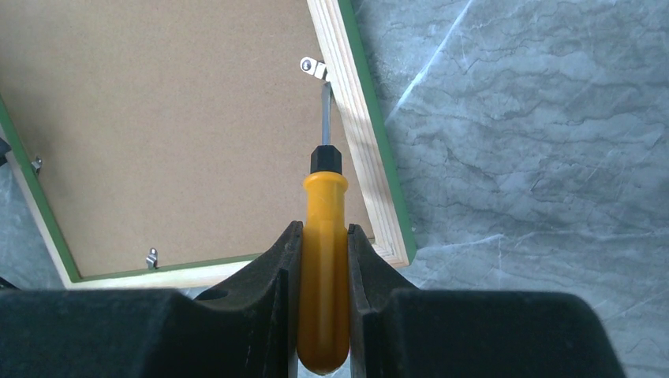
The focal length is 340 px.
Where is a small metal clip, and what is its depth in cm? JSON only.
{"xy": [314, 67], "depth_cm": 18.0}
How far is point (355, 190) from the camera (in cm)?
19.3
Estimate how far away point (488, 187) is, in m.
0.173
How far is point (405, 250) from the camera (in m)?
0.180
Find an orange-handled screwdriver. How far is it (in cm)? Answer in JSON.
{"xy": [323, 272], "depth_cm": 9.0}
